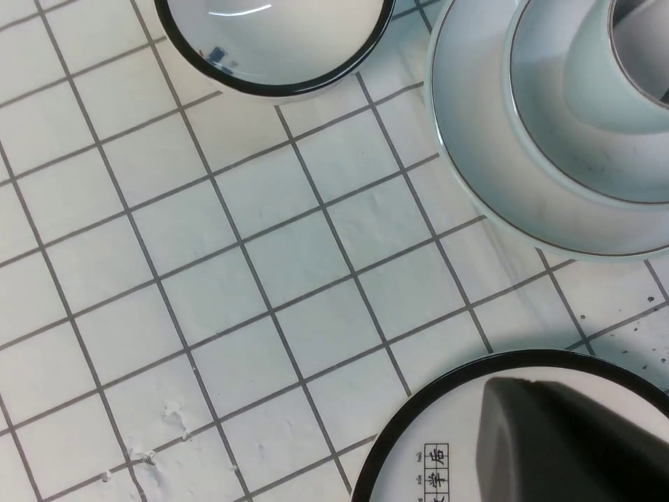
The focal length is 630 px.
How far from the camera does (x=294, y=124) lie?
0.335 metres

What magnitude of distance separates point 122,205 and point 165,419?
112 mm

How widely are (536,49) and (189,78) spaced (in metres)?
0.178

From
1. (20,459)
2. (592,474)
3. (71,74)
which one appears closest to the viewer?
(592,474)

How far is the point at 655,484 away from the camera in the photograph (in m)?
0.085

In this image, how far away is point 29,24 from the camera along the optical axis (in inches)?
13.00

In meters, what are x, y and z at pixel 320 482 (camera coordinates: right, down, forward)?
(-0.007, 0.116, 0.313)

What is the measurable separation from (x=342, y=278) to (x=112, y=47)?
0.174m

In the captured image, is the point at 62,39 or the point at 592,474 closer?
the point at 592,474

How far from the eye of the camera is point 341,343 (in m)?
0.323

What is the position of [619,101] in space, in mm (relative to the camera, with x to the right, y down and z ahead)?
(116, -61, 267)

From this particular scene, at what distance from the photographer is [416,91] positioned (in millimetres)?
342

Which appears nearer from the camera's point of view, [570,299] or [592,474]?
[592,474]

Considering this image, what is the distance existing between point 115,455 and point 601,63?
28.4 centimetres

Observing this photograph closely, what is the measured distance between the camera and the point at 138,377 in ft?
1.025

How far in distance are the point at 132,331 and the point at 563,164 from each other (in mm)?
236

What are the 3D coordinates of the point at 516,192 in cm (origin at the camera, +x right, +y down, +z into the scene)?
(9.2, -3.0, 32.8)

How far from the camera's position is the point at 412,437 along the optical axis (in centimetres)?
31.0

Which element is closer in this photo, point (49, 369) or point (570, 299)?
point (49, 369)

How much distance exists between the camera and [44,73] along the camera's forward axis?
328 mm

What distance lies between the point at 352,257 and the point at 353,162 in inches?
2.01

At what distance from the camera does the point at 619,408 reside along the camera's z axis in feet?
1.027

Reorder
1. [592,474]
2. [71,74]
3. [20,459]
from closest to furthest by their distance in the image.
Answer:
[592,474]
[20,459]
[71,74]
